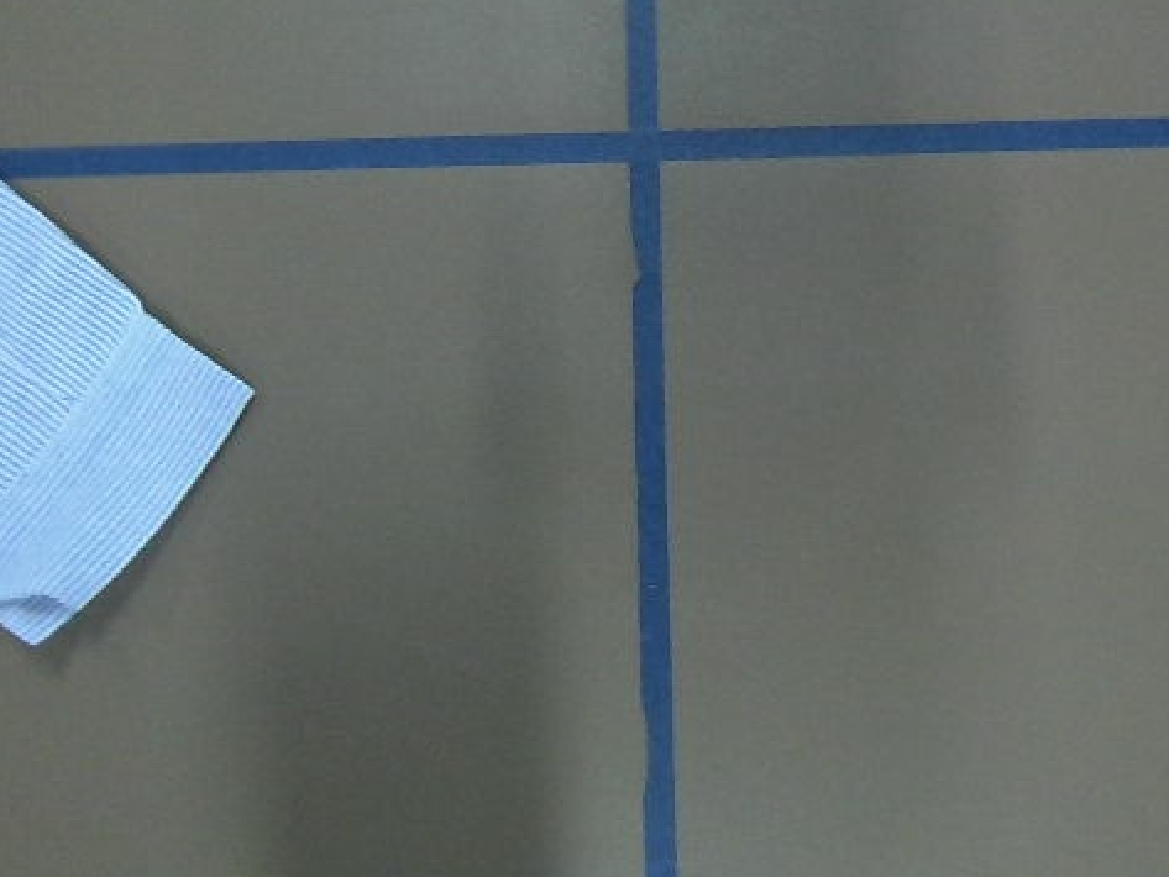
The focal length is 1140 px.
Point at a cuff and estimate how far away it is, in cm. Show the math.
Position in the image: (161, 408)
Opposite edges: (0, 622), (199, 354)
Size in pixels = √((199 − 0)² + (622 − 354)²) = 334 px
True size ≈ 10.1 cm
Distance from the camera = focal length × true size / size in pixels = 1140 × 10.1 / 334 = 34.5 cm
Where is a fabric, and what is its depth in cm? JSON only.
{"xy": [67, 421], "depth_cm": 35.9}
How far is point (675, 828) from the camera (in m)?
0.351
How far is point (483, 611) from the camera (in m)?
0.357
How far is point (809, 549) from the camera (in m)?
0.358
